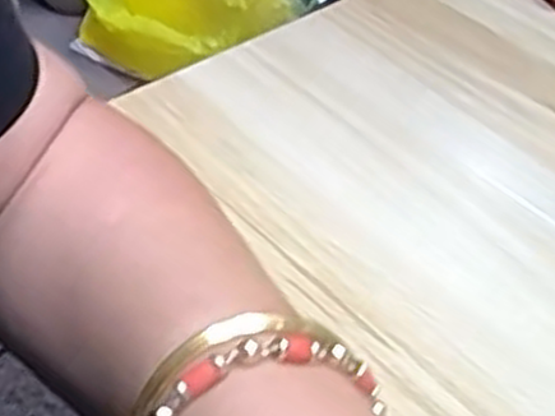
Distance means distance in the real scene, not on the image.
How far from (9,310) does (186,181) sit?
0.206ft

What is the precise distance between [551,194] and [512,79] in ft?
0.277

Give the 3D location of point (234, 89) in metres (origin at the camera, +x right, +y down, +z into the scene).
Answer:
(-0.021, -0.058, 0.466)

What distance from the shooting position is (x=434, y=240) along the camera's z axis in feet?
1.262

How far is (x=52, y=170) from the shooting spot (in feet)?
0.947

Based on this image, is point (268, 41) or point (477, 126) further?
point (268, 41)

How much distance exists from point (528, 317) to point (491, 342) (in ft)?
0.068

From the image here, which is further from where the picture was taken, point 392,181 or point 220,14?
point 220,14

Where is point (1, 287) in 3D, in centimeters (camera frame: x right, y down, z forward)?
(-7.8, 2.2, 28.1)

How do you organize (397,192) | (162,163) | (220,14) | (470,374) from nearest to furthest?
(162,163) → (470,374) → (397,192) → (220,14)

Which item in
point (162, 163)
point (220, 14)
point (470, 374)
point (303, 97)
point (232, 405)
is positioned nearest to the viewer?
point (232, 405)

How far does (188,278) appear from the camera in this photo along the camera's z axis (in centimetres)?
24.3

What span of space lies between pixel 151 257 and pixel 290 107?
0.218 meters

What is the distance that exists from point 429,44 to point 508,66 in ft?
0.145

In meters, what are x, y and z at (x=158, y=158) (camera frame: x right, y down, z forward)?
(-0.037, -0.016, 0.305)

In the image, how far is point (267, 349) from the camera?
21.7 centimetres

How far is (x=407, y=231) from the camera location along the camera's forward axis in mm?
390

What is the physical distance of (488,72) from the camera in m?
0.468

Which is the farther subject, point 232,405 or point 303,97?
point 303,97

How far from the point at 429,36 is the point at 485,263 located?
16.4 cm

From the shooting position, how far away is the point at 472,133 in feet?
1.432

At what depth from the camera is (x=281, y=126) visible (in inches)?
17.58

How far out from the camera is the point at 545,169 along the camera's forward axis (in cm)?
41.7
